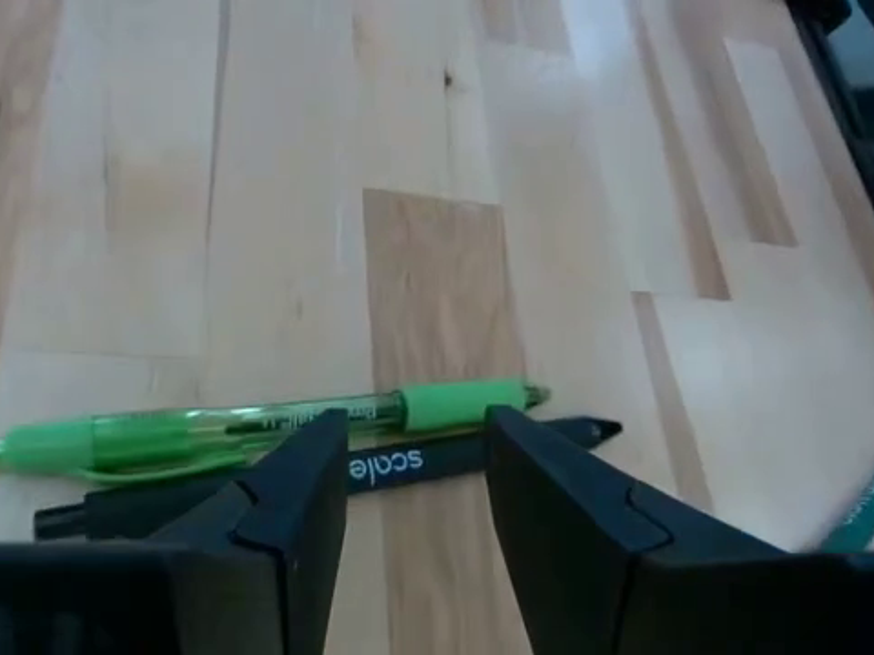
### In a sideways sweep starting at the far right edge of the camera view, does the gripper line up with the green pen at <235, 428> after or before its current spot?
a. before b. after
b.

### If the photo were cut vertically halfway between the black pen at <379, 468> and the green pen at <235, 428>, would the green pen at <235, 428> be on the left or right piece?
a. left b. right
a.

